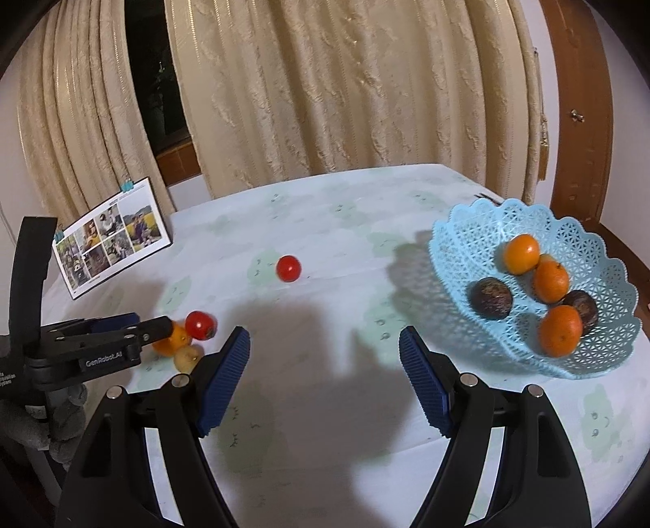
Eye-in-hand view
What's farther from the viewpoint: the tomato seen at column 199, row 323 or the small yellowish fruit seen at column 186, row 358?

the tomato

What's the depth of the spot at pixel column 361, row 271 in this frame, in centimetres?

approximately 25.2 cm

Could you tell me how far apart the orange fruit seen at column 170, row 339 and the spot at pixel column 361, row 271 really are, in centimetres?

approximately 19.6 cm

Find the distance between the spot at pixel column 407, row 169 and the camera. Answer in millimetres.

approximately 481 mm

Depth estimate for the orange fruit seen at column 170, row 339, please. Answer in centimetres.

approximately 18.7 cm

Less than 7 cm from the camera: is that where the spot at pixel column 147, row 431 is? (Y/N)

N

